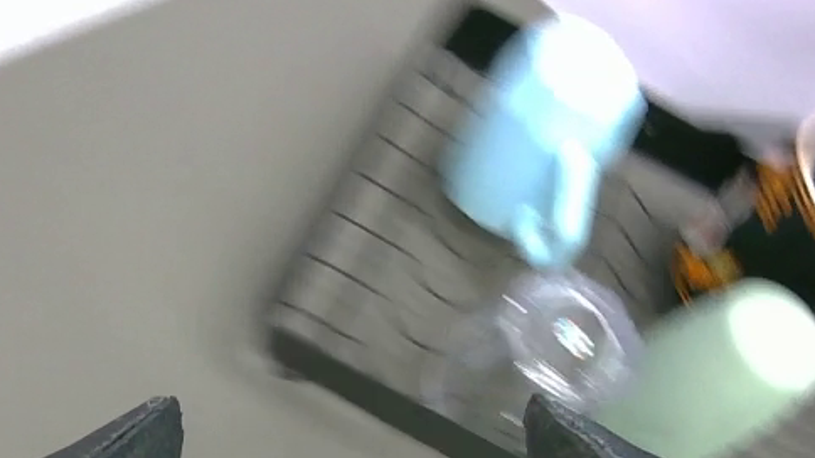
Input: Ignore everything else; how wide is the light blue handled mug?
Output: Maybe 8.3 centimetres.
Input: What is the true length of the light blue handled mug, not its size in pixels?
Output: Estimated 12.8 centimetres.
Input: If I'm looking through this camera, how far away is the light blue handled mug?
Output: Estimated at 34.7 centimetres.
